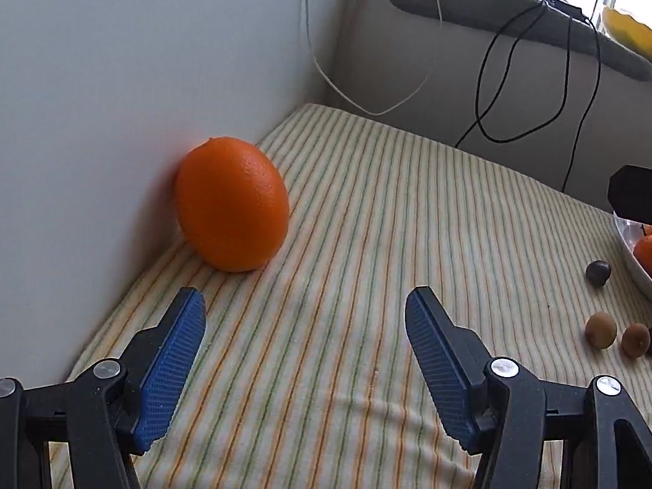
Rotating the image by a half turn, which half holds the plate seen at [630, 231], left or right?
Answer: left
I want a half-size crop that includes the part of the plate seen at [630, 231]. Which half do I discard, right or left?
Answer: left
